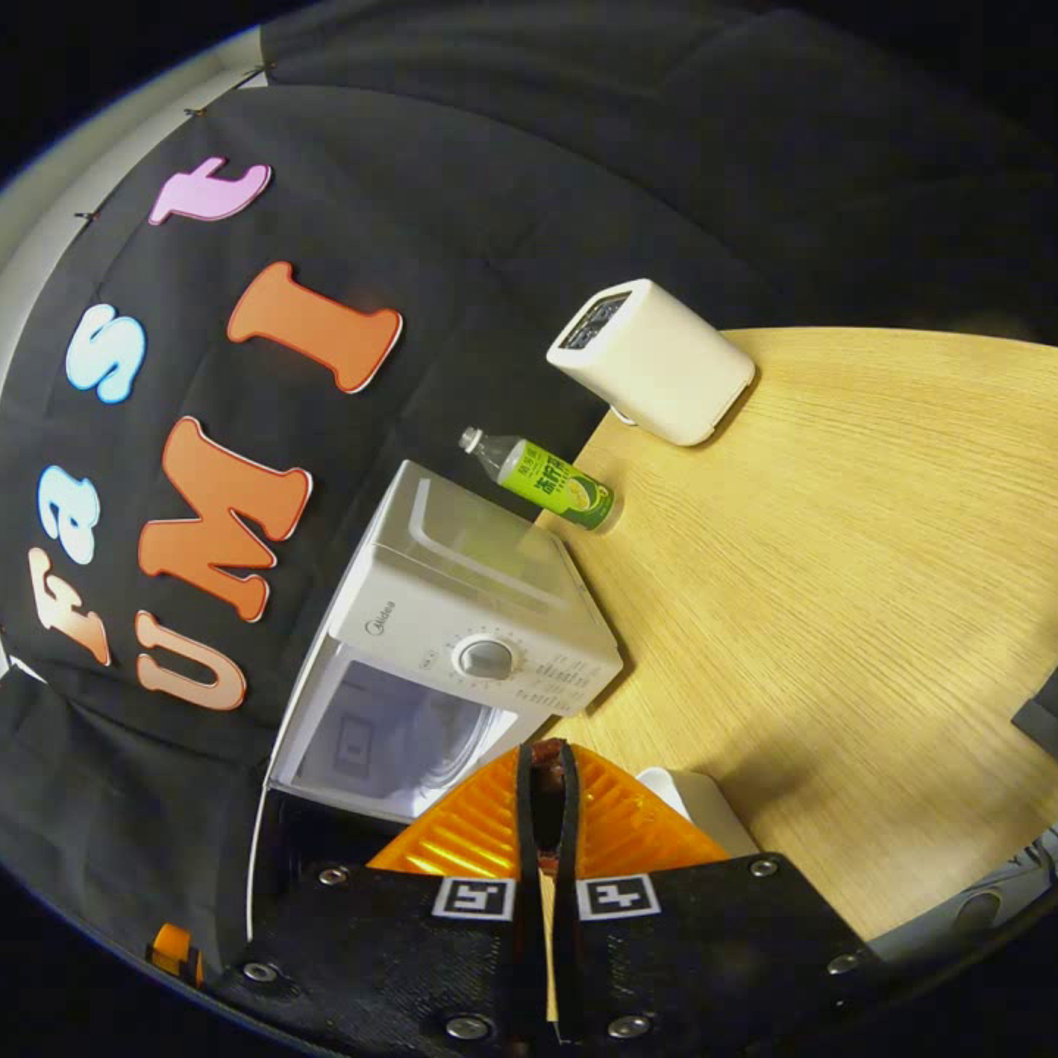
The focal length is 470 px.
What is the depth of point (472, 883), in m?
0.06
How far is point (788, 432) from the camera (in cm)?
37.6
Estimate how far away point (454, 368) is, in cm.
73.7
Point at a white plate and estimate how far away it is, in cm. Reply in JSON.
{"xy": [698, 801], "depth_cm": 21.7}
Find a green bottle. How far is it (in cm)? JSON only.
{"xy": [548, 479], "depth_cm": 51.3}
